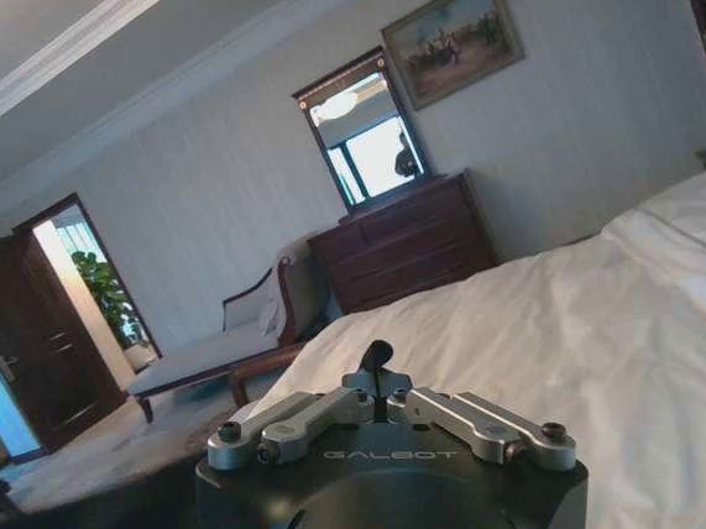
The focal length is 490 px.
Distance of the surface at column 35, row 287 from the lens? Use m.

4.7 metres

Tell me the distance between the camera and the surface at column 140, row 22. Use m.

2.9 metres

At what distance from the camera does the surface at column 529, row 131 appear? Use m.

3.3 metres

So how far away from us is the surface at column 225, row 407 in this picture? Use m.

3.5 metres

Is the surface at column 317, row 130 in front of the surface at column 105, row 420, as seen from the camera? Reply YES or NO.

YES

